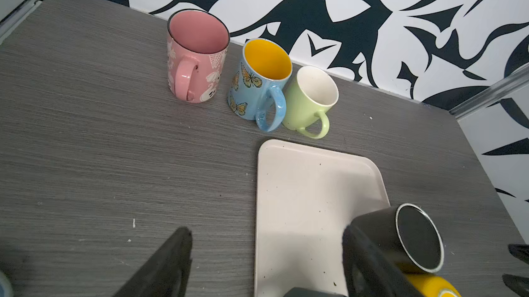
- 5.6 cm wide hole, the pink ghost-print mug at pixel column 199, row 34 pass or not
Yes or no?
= No
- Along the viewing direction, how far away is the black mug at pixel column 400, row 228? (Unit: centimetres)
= 28.6
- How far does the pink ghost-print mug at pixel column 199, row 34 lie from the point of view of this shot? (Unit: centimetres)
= 34.2
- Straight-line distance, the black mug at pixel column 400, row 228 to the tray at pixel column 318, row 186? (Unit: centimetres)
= 13.2
